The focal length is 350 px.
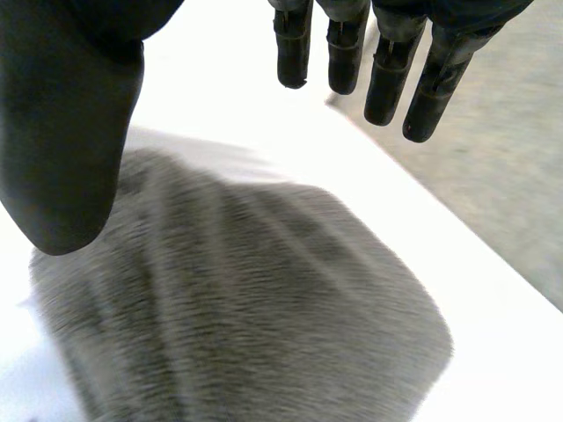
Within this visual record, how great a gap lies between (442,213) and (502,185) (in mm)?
110

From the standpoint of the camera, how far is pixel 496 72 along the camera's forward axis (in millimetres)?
626

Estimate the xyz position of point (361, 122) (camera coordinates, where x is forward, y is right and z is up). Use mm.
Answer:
(848, 203, 209)

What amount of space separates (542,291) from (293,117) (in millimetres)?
541

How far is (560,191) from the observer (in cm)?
55.1

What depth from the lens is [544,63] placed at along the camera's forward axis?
1.882 ft

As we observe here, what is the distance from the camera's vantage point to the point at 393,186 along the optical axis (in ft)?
2.14

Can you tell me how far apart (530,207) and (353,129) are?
0.38 meters

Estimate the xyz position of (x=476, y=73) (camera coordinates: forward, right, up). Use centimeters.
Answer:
(65.3, 37.6, 25.6)

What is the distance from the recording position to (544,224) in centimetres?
56.5

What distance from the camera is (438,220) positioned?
0.62 m

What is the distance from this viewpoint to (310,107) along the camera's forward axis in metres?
0.81

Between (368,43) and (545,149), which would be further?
(368,43)

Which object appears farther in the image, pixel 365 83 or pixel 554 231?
pixel 365 83

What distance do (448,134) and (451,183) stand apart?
0.10 metres

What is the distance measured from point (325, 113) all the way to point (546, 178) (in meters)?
0.45

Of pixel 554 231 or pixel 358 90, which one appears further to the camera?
pixel 358 90

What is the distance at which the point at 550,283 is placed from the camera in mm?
557

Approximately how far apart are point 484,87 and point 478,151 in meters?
0.12

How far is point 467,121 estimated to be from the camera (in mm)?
662

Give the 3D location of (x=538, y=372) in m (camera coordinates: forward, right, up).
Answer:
(0.422, 0.320, -0.202)
